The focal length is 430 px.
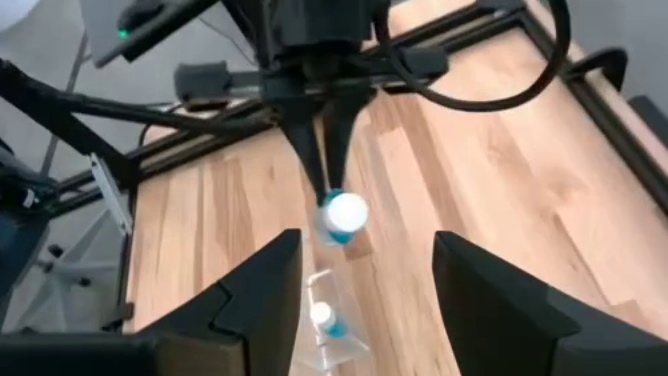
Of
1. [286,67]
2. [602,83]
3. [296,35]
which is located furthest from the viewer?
[602,83]

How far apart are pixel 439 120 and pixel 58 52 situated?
3468 millimetres

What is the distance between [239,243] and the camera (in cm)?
65.6

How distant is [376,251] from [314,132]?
1.037 ft

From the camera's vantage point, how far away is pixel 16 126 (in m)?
2.79

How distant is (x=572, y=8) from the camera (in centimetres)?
176.3

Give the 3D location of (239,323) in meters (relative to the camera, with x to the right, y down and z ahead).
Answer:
(-0.013, 0.019, 0.061)

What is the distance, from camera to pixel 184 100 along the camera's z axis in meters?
0.27

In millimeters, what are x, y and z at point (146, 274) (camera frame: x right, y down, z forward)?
(-303, 138, 690)

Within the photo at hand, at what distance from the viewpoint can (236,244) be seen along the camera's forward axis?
0.66 meters

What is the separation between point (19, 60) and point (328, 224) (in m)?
4.07

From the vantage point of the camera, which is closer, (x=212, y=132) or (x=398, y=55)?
(x=398, y=55)

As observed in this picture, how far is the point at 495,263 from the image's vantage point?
8.6 cm

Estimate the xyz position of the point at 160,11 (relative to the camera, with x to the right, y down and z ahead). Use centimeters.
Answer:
(-40.5, -41.3, 98.1)

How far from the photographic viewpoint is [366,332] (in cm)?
52.1

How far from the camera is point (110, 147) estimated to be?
0.74 meters

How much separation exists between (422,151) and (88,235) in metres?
1.79

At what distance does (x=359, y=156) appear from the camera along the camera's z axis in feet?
2.16

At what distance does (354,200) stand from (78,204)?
0.77 meters

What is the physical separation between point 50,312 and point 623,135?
2.06 meters

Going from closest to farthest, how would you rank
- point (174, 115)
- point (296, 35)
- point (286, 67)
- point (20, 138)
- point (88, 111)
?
point (296, 35)
point (286, 67)
point (88, 111)
point (174, 115)
point (20, 138)

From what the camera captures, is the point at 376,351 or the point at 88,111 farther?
the point at 88,111
